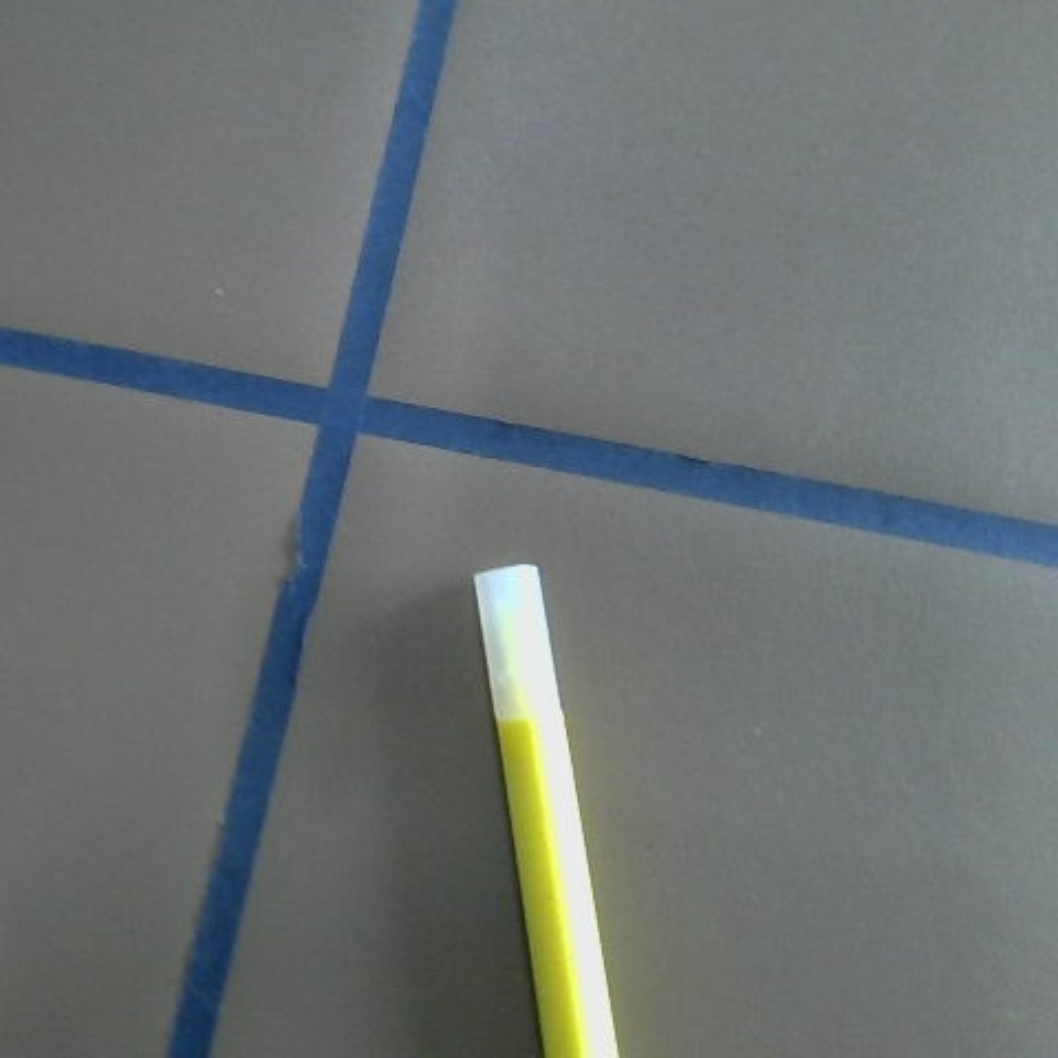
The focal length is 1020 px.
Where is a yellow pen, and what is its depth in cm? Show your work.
Position in the image: (556, 891)
Edge pixels: (511, 820), (578, 809)
Size in pixels = √((578 - 511)² + (820 - 809)²) = 68 px
Physical size ≈ 1.6 cm
Distance = focal length × physical size / size in pixels = 1020 × 1.6 / 68 = 24.0 cm
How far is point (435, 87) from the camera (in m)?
0.273
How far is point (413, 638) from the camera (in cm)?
25.2
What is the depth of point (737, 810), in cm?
24.2
